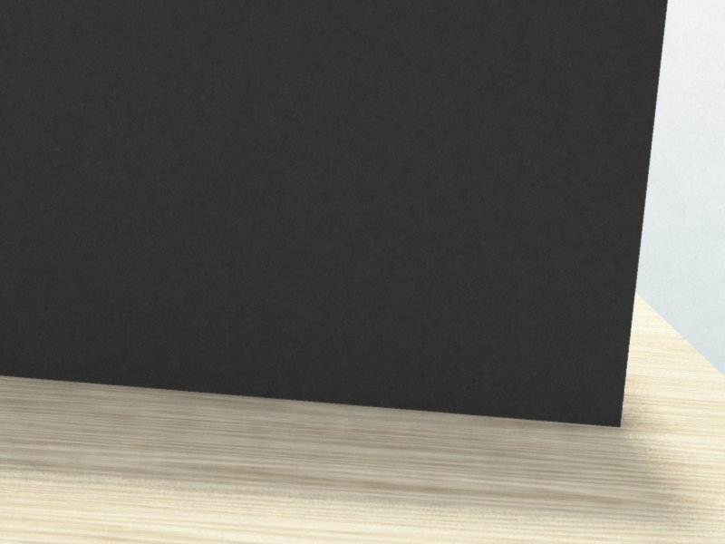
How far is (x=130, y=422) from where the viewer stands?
2.062 feet

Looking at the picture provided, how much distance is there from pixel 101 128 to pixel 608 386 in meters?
0.22

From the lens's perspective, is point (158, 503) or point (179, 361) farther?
point (179, 361)

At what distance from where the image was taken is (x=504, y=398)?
26.90 inches

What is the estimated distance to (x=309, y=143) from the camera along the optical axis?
26.28 inches

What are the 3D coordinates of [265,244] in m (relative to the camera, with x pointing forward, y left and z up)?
(0.674, 0.037, 0.011)

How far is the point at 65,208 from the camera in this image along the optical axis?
67.1cm

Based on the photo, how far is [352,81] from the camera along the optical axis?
2.178 ft

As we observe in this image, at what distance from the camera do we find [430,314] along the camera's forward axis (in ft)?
2.22

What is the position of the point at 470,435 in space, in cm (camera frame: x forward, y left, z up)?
(65.2, -4.0, -6.0)

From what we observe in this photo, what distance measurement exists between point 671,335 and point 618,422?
21.9 cm

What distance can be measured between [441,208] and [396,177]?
2.1 cm

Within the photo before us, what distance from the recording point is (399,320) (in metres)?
0.68

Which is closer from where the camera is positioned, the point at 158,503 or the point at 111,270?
the point at 158,503

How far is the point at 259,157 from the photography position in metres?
0.67

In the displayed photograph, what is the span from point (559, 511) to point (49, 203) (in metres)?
0.23

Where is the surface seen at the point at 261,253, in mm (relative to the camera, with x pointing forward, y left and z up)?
(674, 38, 7)

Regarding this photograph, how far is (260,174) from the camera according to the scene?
0.67 m

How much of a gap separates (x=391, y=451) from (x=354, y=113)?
132 mm

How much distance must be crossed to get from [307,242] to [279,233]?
1.1 centimetres

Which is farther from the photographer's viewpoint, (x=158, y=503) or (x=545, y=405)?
(x=545, y=405)
